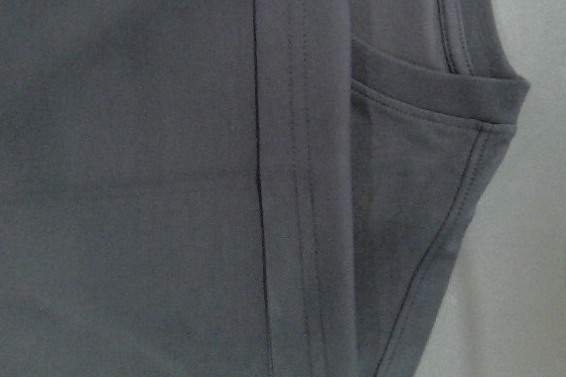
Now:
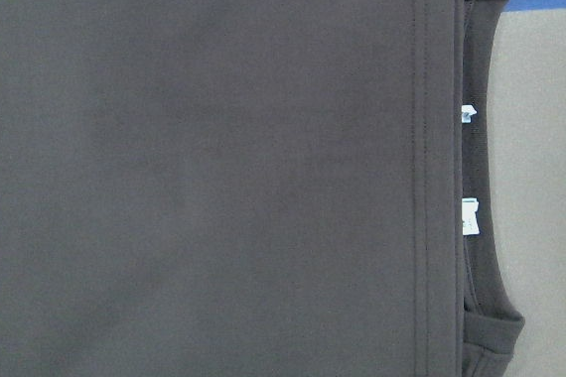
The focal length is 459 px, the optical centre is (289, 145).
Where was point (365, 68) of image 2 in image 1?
out of view
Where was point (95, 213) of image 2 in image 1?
out of view
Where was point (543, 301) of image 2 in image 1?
[547, 65]
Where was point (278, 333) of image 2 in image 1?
[219, 116]
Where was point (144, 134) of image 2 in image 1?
out of view
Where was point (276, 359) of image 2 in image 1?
[216, 151]
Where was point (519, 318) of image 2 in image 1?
[522, 80]
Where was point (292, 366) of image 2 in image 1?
[237, 159]
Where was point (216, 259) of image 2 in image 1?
[135, 20]
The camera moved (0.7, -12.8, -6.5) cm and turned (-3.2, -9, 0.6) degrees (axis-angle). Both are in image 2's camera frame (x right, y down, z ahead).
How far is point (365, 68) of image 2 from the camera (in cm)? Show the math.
In image 1: out of view, so can't triangulate
Estimated depth: about 25.0 cm
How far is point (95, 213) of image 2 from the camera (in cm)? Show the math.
In image 1: out of view, so can't triangulate
Estimated depth: about 27.2 cm
